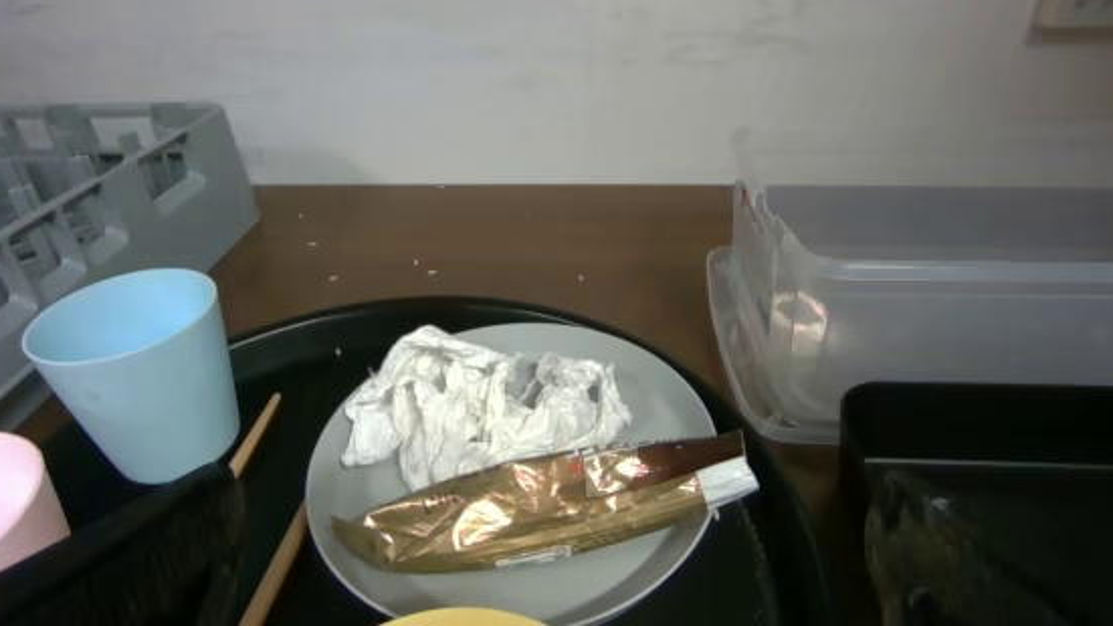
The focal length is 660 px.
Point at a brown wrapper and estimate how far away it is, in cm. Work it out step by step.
Pixel: (542, 507)
Opposite edges: (344, 542), (700, 482)
Apparent size = sqrt((700 - 344)**2 + (542 - 482)**2) = 361 px
True size ~ 14.6 cm
Depth = focal length * true size / apparent size = 660 * 14.6 / 361 = 26.7 cm
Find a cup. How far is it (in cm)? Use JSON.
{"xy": [150, 362], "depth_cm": 27.4}
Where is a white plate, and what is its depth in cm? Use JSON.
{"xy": [568, 592], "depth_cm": 25.8}
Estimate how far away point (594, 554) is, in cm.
27.3
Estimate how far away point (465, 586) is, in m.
0.263
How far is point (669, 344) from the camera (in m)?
0.404
